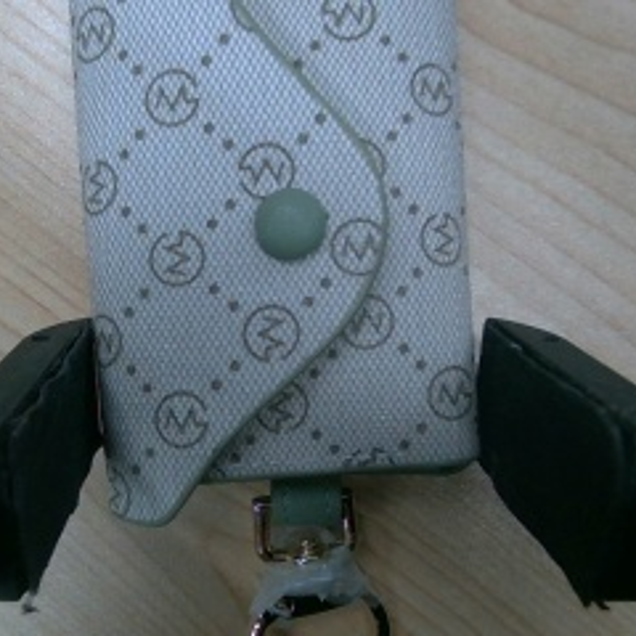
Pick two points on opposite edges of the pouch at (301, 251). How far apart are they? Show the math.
Physical span ≈ 5.3 cm
Opposite edges: (90, 263), (466, 243)
Span in the image = √((466 − 90)² + (263 − 243)²) = 377 px
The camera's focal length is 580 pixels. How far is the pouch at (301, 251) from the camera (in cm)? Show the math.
Distance from the camera = focal length × physical span ÷ span in the image = 580 × 5.3 ÷ 377 = 8.2 cm
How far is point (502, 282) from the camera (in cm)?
10.9
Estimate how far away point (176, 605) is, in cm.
11.3
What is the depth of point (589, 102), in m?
0.108
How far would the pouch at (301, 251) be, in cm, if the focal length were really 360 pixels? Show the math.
Distance from the camera = focal length × physical span ÷ span in the image = 360 × 5.3 ÷ 377 = 5.1 cm
